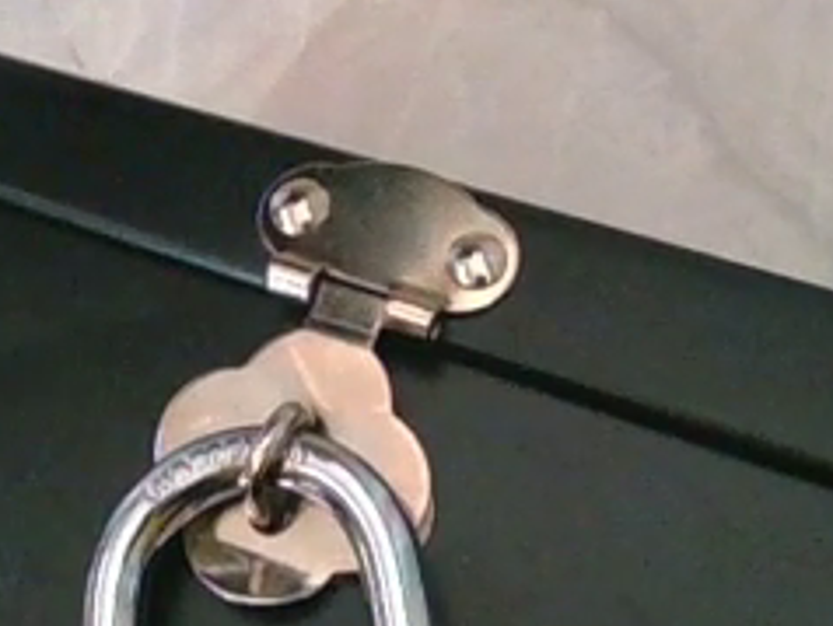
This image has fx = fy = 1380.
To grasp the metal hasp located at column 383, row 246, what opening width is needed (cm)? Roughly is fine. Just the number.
2
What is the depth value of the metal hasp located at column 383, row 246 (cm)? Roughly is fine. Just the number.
12
